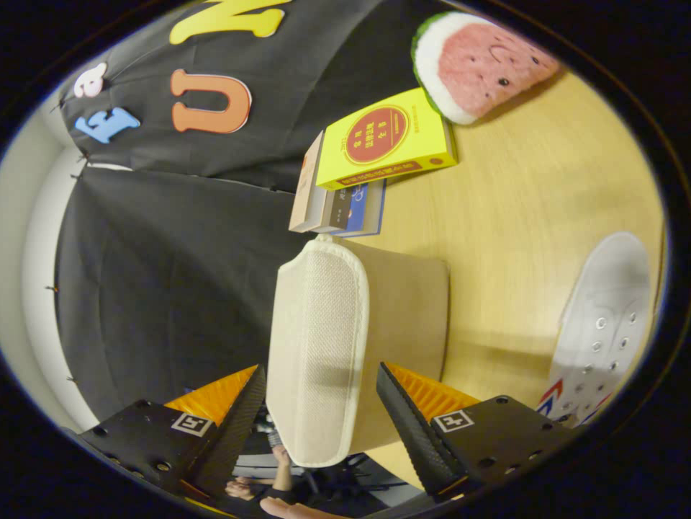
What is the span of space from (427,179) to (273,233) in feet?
2.527

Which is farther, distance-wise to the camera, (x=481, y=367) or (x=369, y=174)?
(x=369, y=174)

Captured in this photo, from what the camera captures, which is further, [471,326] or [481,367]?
[471,326]

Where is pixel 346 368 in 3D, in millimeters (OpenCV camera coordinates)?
(2, 92, 154)

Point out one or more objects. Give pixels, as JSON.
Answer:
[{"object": "white shoe", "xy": [603, 324]}]

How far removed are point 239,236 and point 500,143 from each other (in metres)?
0.965

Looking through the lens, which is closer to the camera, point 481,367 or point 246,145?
point 481,367

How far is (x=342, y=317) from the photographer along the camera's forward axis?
0.165 metres

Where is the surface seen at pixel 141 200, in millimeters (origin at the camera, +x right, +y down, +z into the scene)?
(-944, -330, 731)

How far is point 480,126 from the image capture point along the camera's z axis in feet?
0.734

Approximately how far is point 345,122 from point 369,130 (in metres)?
0.089

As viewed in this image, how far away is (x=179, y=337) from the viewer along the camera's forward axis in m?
0.785

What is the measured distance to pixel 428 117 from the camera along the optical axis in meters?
0.257

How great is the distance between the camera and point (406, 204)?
367mm

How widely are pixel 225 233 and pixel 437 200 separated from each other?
872 mm

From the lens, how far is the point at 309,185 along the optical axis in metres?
0.480

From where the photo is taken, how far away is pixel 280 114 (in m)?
0.519

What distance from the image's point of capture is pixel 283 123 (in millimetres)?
561
